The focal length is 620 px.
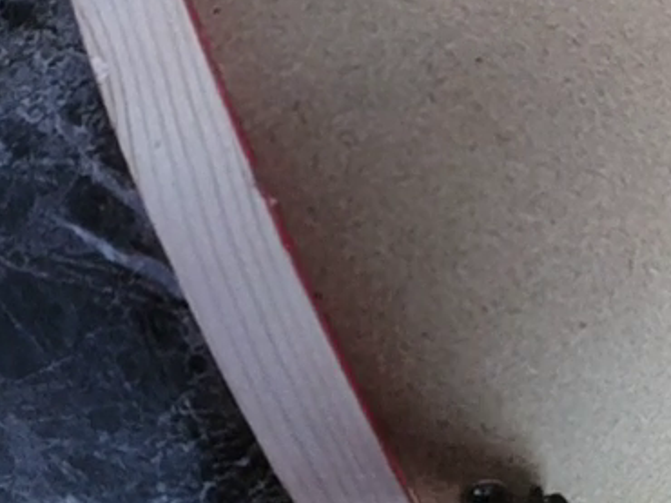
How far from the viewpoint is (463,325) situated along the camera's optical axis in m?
0.100

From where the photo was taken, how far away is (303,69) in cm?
9.7

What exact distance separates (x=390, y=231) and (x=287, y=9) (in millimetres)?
40

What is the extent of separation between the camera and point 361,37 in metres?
0.095

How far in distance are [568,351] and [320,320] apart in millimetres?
42

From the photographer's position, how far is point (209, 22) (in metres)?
0.096

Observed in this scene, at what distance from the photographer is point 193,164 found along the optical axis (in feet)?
0.299

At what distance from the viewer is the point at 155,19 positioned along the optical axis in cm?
8.9

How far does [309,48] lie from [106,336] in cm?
6.0

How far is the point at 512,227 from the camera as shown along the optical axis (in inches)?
3.84

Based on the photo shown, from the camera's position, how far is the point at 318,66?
9.6 cm

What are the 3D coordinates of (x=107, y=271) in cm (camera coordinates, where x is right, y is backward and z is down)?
(-3.9, -10.2, 0.4)

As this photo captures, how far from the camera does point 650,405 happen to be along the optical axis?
0.322ft

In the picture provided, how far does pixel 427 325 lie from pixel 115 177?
0.057m

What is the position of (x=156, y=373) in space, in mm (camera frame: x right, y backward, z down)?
(-31, -104, 21)

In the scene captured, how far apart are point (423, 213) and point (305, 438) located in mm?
40

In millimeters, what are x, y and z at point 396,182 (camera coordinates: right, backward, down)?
(10, -98, -11)

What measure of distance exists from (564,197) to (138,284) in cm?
7.2
